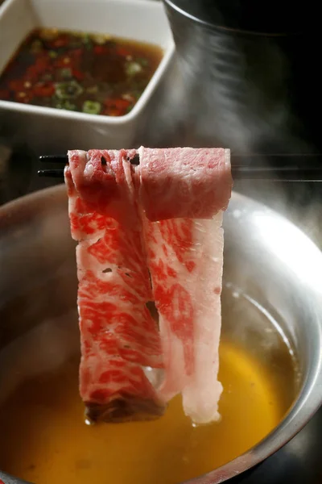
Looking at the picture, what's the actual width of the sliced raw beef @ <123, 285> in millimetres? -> The span of the sliced raw beef @ <123, 285> from edge to edge is 74 mm.
